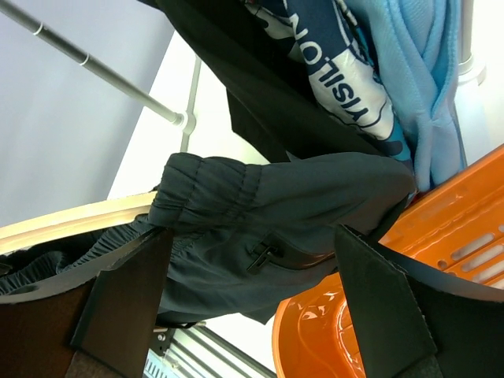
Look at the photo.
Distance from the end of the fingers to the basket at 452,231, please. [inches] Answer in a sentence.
From the end effector fingertips to the basket at 452,231 it is 12.9 in.
